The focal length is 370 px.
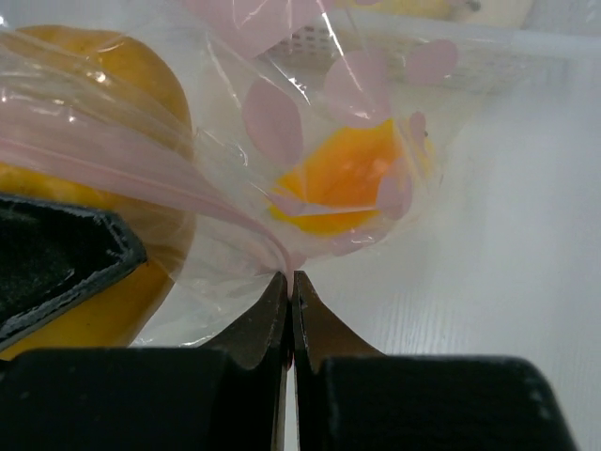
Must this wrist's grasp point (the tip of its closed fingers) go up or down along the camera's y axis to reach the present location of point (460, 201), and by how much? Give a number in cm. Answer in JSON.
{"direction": "up", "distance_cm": 4.2}

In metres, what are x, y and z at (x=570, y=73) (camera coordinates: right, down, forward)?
(0.232, -0.133, 0.313)

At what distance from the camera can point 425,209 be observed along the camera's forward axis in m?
0.29

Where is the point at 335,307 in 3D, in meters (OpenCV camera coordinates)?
(0.027, 0.060, 0.281)

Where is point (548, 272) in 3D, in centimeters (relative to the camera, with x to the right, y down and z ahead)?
(19.0, 3.3, 27.9)

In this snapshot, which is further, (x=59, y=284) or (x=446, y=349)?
(x=446, y=349)

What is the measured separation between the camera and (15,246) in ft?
0.23

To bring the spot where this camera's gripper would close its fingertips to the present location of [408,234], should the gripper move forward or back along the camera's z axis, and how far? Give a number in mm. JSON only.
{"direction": "forward", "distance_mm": 141}

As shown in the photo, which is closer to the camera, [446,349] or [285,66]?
[446,349]

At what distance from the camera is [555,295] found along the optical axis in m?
0.28

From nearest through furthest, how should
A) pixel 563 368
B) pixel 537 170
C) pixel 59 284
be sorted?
pixel 59 284 → pixel 563 368 → pixel 537 170

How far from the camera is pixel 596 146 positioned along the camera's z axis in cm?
29.8

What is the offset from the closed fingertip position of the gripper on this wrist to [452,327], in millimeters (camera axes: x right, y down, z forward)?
(117, 54, 125)

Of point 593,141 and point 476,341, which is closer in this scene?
point 476,341

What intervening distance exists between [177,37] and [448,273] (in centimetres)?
30.1

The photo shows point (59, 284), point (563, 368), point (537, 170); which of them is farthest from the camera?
point (537, 170)

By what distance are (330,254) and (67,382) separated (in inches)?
10.24

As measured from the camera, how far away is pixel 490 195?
293mm

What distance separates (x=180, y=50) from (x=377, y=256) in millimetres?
243

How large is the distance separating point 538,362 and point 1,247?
317 millimetres

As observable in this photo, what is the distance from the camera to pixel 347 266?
28.7 centimetres

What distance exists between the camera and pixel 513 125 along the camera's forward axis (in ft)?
1.00

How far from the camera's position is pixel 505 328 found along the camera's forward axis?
272 mm

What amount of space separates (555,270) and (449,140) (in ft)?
0.43

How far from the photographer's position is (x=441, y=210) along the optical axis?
293 millimetres

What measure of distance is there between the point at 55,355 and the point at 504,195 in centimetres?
32.2

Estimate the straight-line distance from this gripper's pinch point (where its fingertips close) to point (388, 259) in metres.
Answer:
0.15
